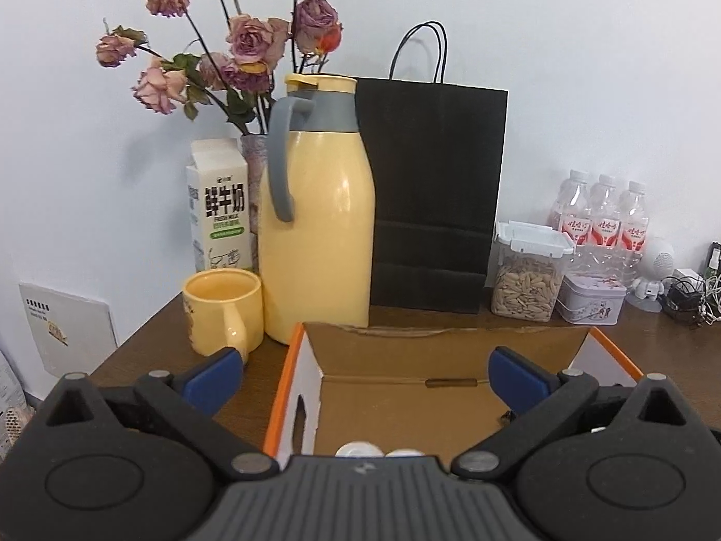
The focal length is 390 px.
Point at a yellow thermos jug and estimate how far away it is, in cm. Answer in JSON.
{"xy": [318, 188], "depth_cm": 39.3}
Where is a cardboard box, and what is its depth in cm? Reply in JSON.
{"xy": [393, 389], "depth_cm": 38.4}
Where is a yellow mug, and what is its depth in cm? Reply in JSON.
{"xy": [217, 309], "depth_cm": 38.7}
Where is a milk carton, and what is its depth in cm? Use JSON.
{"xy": [217, 174], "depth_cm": 47.7}
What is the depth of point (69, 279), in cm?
78.2
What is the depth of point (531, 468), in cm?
5.6
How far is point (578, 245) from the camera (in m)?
0.58
